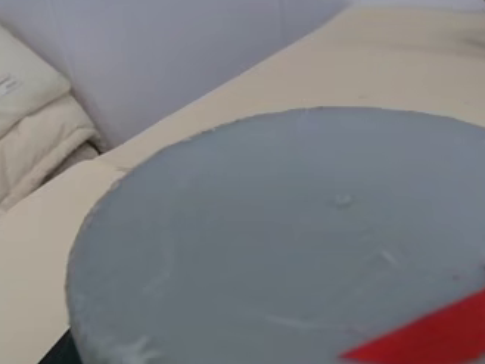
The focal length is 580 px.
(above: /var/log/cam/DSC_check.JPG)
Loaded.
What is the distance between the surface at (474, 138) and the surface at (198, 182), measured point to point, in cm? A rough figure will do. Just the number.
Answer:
3
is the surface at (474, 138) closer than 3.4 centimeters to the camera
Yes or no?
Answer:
No.
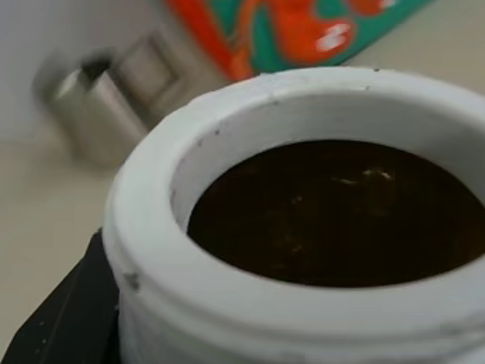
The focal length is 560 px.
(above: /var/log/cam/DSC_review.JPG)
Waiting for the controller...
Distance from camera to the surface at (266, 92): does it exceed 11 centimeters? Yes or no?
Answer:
No.
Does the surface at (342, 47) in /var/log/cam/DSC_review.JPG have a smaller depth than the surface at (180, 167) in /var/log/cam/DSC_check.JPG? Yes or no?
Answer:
No.
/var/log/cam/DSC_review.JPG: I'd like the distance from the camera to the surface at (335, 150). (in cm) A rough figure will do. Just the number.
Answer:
7
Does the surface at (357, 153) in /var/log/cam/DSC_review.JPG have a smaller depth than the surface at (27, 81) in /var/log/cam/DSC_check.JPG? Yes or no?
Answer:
Yes.
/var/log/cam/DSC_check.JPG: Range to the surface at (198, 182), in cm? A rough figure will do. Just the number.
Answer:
7
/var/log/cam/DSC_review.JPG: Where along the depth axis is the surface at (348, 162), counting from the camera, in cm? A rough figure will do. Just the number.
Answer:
7
